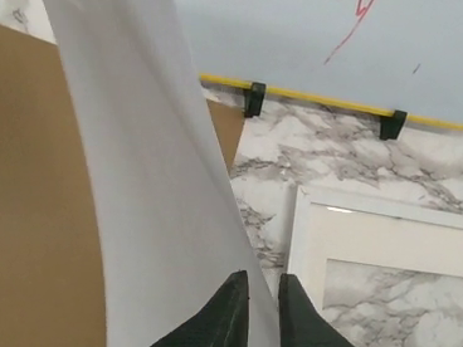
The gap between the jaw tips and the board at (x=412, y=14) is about 36.5 cm.
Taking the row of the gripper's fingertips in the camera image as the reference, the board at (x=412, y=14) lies above it.
